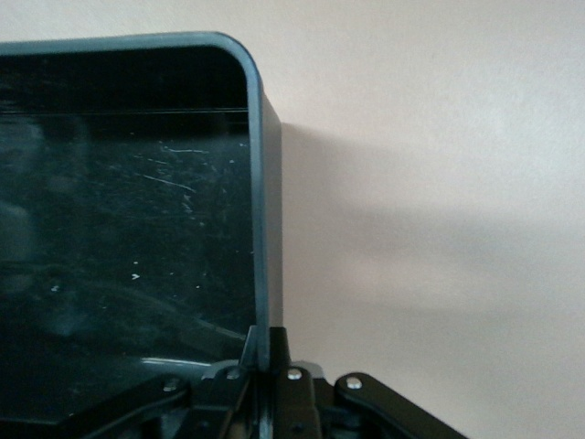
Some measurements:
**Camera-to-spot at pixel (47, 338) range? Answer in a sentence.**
The spot at pixel (47, 338) sits 246 millimetres from the camera.

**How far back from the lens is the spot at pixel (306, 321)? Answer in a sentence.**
The depth of the spot at pixel (306, 321) is 249 millimetres.

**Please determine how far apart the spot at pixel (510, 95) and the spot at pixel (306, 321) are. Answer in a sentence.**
The segment joining the spot at pixel (510, 95) and the spot at pixel (306, 321) has a length of 196 millimetres.

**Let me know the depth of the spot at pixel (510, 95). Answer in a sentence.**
The spot at pixel (510, 95) lies at roughly 216 millimetres from the camera.

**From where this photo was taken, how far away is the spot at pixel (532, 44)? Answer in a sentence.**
The spot at pixel (532, 44) lies at roughly 210 millimetres from the camera.

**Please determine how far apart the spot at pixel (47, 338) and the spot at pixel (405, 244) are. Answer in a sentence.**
Measured in 3D, the distance from the spot at pixel (47, 338) to the spot at pixel (405, 244) is 256 millimetres.

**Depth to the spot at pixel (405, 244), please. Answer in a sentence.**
From the lens, the spot at pixel (405, 244) is about 236 millimetres away.

